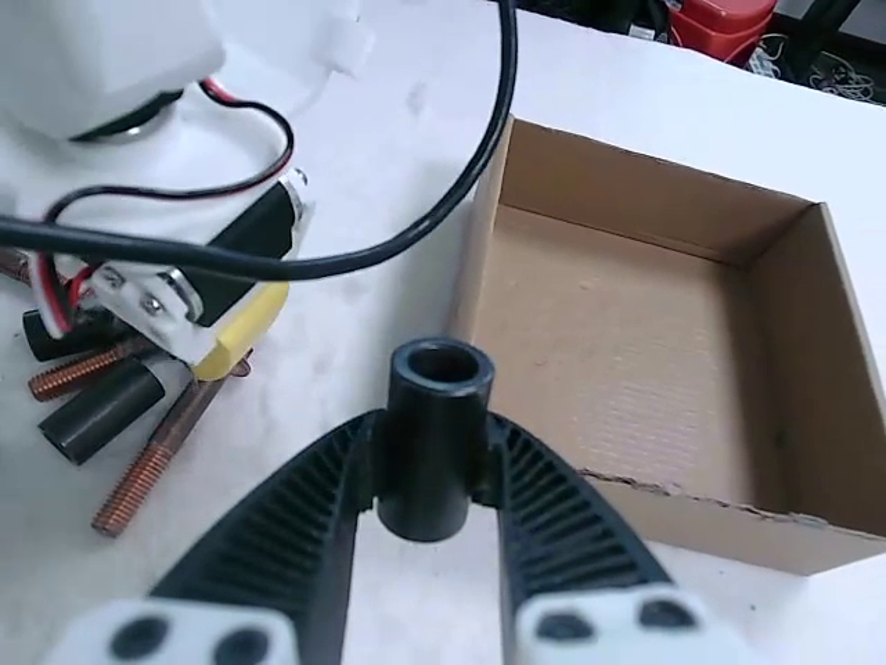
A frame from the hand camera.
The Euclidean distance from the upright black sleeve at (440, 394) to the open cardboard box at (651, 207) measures 0.203 m.
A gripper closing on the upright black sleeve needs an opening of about 0.022 m.
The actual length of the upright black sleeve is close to 0.042 m.
